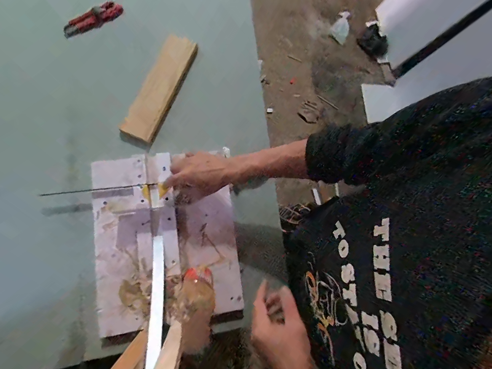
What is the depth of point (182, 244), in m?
0.510
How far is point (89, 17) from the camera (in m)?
0.516
